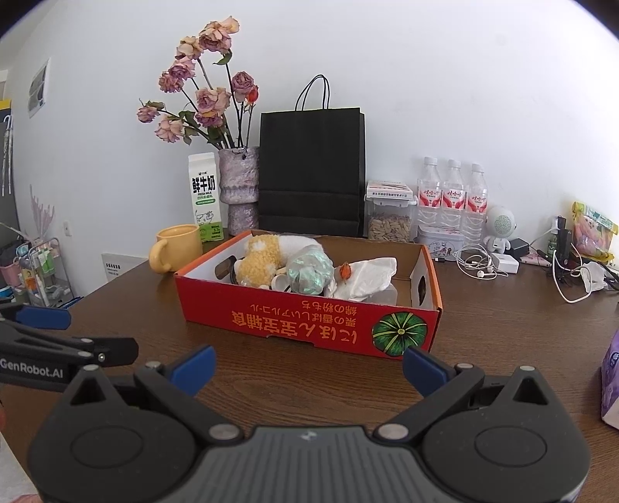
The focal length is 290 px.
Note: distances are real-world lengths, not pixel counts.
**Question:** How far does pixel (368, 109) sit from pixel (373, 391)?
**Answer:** 65.9 centimetres

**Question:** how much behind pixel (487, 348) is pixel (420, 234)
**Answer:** 29.1 centimetres

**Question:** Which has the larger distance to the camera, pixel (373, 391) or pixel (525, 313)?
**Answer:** Pixel (525, 313)

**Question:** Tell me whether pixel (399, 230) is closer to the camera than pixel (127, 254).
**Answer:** Yes

